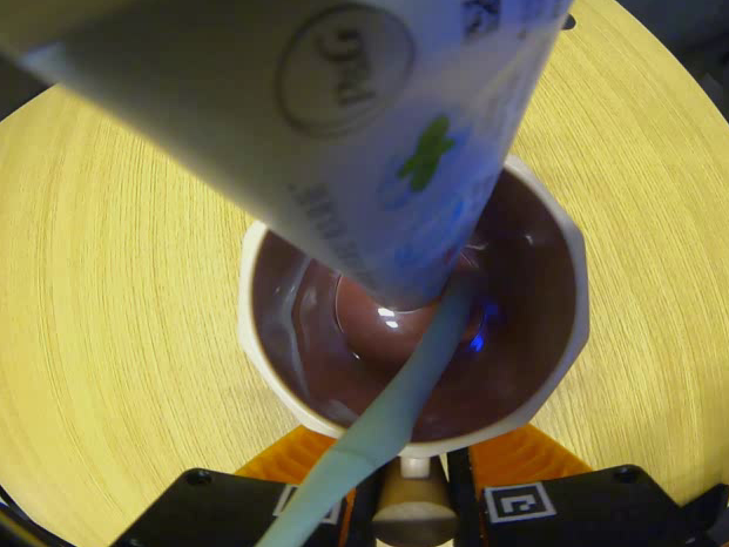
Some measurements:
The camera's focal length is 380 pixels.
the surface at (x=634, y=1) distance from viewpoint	244 millimetres.
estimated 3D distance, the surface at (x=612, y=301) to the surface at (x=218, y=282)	257 millimetres.
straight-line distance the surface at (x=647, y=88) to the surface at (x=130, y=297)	563 millimetres.
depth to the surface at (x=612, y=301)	207 millimetres.
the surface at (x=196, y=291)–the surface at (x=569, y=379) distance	240 millimetres.
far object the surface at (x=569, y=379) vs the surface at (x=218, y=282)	The surface at (x=218, y=282).
